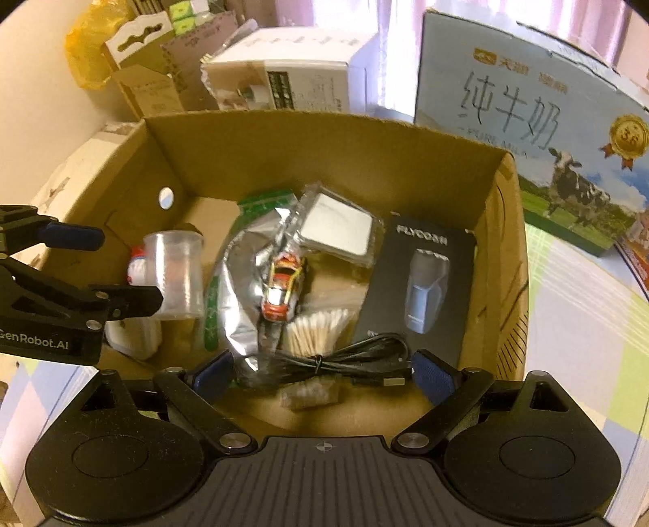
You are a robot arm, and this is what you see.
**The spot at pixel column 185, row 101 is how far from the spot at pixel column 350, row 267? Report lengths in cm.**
~93.8 centimeters

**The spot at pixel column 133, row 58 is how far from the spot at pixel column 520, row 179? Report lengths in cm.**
~117.9 centimeters

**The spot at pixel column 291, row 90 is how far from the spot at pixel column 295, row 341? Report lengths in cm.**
~25.8 centimeters

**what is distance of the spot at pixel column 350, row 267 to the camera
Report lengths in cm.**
~26.7 centimeters

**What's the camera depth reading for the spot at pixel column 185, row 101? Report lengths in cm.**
~80.9 centimeters

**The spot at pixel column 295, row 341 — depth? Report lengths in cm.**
~23.3 centimeters

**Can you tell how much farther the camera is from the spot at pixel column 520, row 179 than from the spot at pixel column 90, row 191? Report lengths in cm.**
~4.5 centimeters

